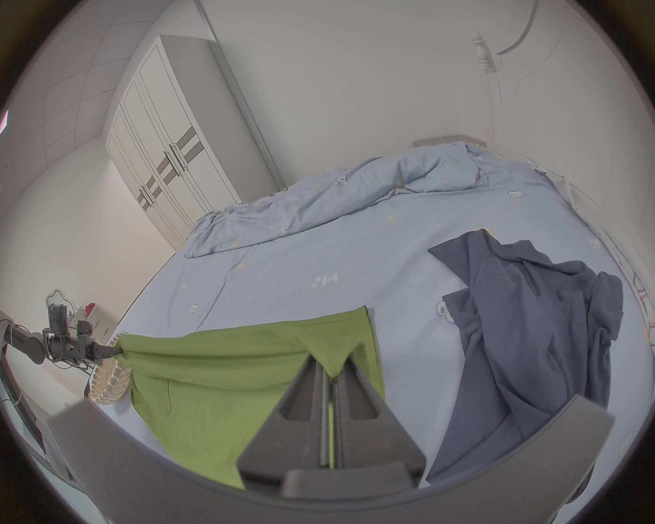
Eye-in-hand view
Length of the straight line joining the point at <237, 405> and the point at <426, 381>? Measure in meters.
0.247 m
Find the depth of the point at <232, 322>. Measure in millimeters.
335 mm
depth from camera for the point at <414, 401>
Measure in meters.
0.149 m
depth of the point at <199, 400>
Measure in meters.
0.198 m
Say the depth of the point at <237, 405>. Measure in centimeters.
18.7 cm
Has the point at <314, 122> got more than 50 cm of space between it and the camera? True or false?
True
